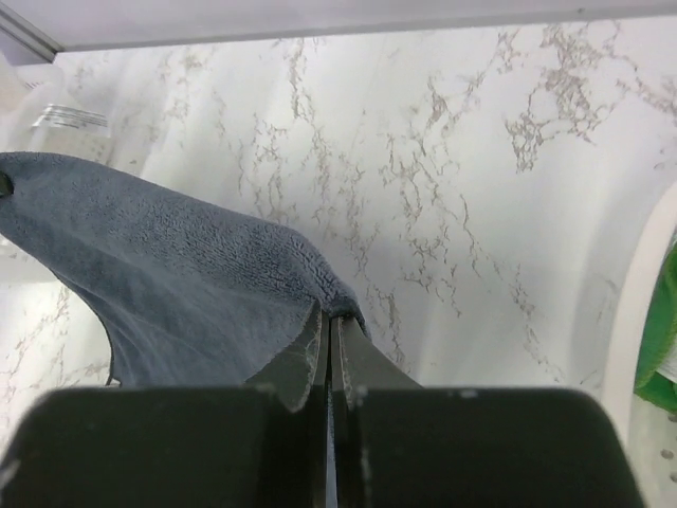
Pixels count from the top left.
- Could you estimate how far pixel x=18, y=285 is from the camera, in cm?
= 53.6
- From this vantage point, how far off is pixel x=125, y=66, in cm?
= 58.1
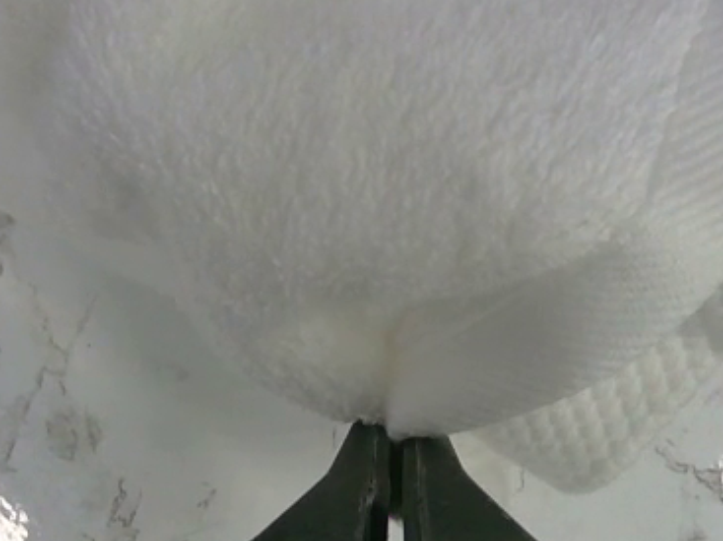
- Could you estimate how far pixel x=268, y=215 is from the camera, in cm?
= 10.6
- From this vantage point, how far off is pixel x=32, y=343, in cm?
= 19.4
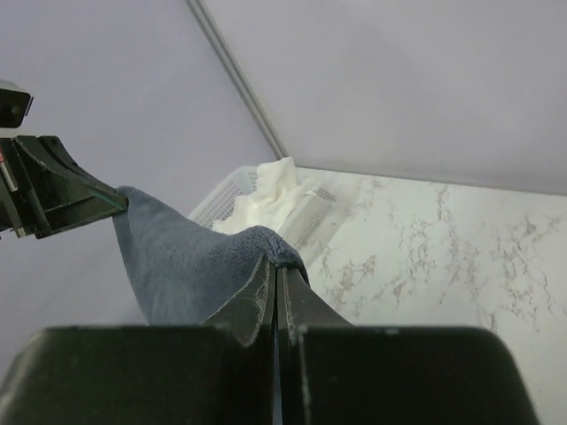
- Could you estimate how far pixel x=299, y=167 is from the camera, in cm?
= 110.1
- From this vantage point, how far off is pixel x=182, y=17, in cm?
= 83.5
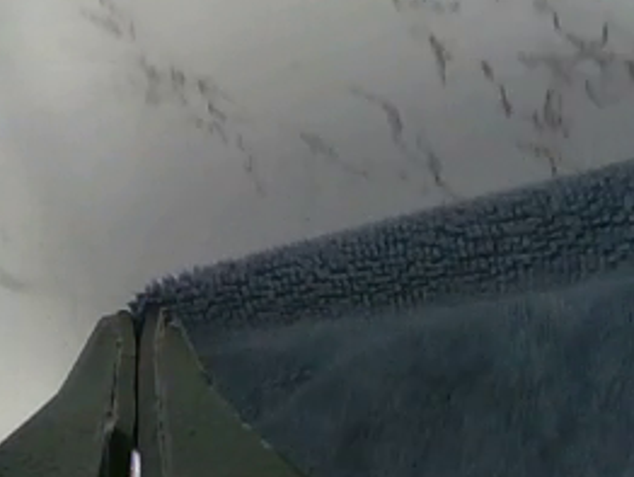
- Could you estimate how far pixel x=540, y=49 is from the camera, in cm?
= 20.9
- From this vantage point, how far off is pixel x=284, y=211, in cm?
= 20.8
